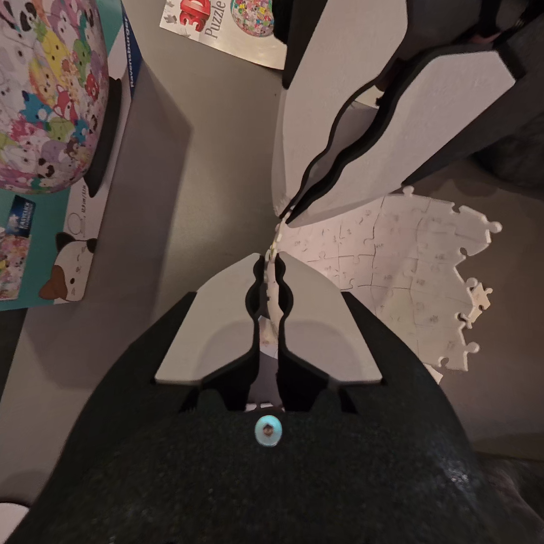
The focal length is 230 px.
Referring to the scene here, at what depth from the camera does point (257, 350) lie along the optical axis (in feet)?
0.246

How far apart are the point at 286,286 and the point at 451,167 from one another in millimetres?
241

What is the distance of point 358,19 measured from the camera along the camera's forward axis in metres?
0.071

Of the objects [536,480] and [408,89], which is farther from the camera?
[536,480]

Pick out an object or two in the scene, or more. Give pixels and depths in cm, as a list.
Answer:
- printed leaflet [227,33]: 19.1 cm
- grey tabletop [206,176]: 18.2 cm

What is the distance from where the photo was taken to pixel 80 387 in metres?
0.158

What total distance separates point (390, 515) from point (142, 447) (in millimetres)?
47

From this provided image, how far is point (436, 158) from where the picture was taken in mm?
87

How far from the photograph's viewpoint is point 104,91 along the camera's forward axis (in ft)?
0.466

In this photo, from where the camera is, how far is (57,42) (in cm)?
10.5

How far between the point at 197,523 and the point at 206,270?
0.152 metres

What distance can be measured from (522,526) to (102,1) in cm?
37.9

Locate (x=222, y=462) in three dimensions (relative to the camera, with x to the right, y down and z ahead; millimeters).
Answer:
(-10, 37, 45)

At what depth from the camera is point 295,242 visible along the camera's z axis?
15.3 cm

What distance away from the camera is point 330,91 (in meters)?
0.083

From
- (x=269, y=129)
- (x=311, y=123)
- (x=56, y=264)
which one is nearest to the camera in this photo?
(x=311, y=123)

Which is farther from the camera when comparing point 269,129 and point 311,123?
point 269,129

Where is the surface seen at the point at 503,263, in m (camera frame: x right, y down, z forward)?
(0.236, -0.009, 0.233)
